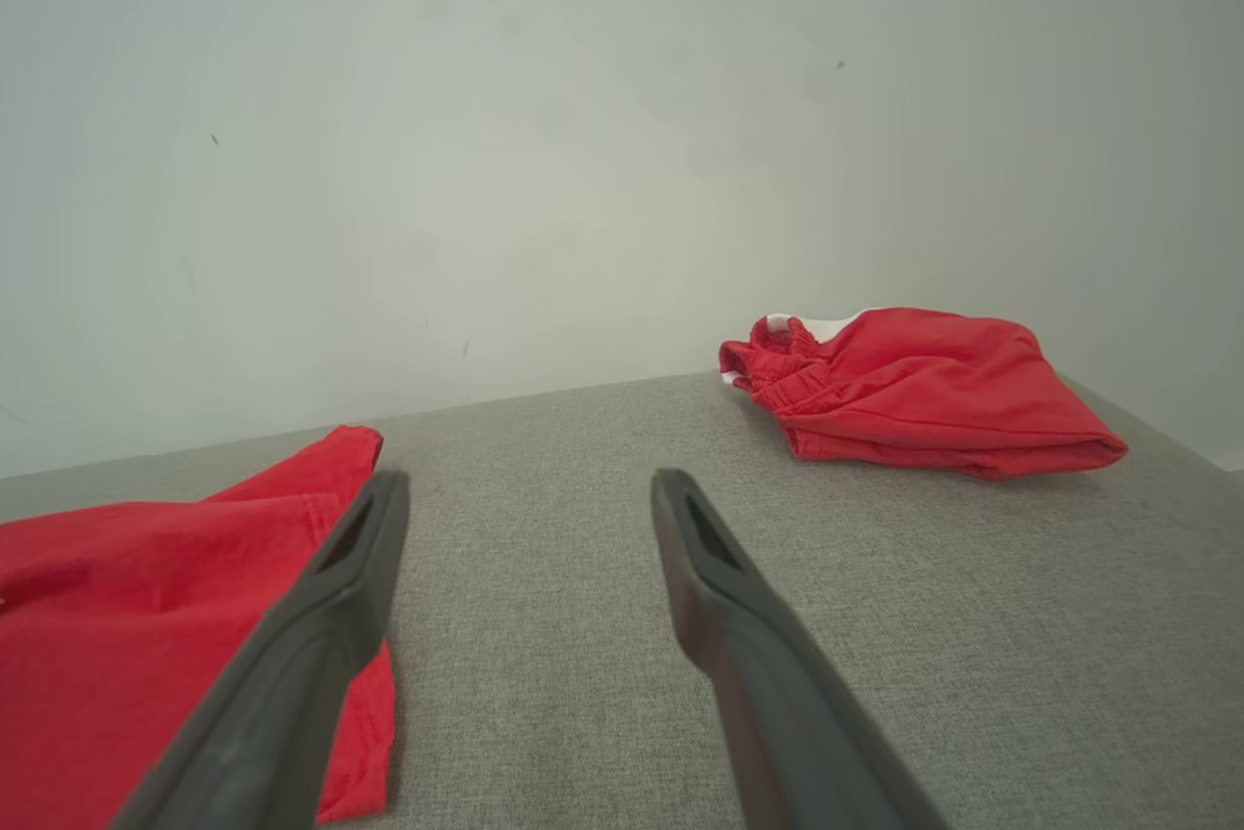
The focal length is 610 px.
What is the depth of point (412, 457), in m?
0.405
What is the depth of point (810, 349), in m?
0.355
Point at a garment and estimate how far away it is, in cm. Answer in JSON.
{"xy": [897, 385], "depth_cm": 29.7}
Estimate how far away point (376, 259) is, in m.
0.586
